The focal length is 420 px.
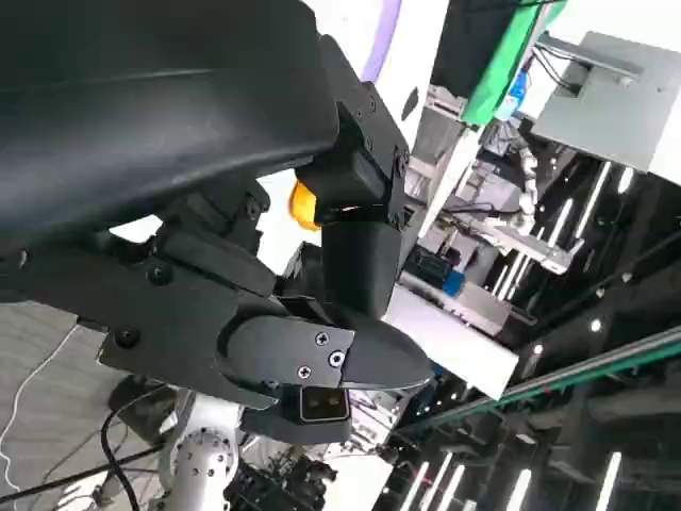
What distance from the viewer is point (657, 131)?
1239mm

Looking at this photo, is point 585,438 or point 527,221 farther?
point 585,438

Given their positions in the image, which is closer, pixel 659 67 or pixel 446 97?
pixel 446 97

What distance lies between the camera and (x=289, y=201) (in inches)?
17.51

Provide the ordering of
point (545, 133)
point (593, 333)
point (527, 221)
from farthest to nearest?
point (593, 333), point (527, 221), point (545, 133)

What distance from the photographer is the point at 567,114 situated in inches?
51.75

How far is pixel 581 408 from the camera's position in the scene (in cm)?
361.9

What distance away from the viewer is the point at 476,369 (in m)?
3.56

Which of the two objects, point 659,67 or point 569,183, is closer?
point 659,67

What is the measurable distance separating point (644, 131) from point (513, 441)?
4295 mm

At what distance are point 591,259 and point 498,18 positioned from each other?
190.68 inches

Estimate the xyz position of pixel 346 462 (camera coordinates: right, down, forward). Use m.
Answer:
(0.004, 2.590, 5.242)

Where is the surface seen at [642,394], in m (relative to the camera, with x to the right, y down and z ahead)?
(2.277, 1.060, 3.186)

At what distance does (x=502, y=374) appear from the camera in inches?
138.54

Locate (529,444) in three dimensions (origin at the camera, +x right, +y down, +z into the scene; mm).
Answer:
(1946, 1997, 4412)

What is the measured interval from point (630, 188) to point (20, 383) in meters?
5.60

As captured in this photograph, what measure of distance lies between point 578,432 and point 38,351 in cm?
391.6

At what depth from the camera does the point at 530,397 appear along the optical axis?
15.134 ft

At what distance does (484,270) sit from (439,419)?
205.0 cm

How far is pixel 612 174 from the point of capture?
476.4cm

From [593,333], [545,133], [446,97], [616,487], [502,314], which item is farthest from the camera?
[502,314]

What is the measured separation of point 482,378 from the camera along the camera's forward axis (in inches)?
139.01

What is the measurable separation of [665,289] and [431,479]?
145.03 inches
